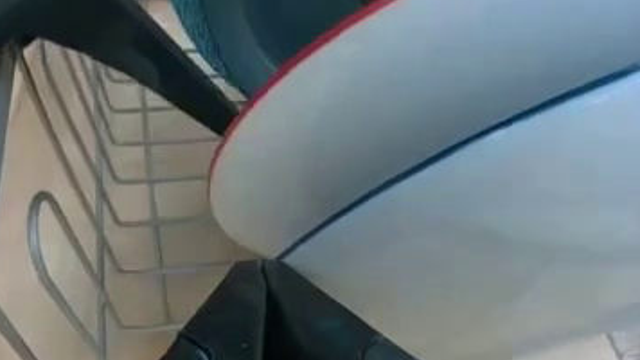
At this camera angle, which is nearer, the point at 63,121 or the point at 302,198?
the point at 302,198

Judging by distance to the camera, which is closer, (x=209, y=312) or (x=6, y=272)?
(x=209, y=312)

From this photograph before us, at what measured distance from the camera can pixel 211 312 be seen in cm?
8.1

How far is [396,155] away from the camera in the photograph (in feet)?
0.314

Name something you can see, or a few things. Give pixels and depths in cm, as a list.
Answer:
- white plate (549, 195): 9.1 cm

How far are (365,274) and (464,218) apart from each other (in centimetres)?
2.0

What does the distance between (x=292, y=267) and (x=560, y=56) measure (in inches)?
2.14

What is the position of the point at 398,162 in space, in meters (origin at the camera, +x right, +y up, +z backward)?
(0.012, 0.003, -0.096)

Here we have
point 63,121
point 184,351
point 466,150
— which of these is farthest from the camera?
point 63,121

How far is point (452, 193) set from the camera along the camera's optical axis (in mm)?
93

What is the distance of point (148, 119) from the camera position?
27.6 cm

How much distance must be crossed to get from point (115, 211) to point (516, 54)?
7.54 inches

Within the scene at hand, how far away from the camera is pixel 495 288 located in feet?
0.331

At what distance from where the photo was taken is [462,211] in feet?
0.308

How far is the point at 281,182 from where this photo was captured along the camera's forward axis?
10.4cm

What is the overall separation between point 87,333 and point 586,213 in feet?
0.550

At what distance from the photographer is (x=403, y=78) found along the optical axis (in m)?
0.090

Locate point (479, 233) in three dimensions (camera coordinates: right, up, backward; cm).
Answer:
(2.4, -0.8, -9.5)
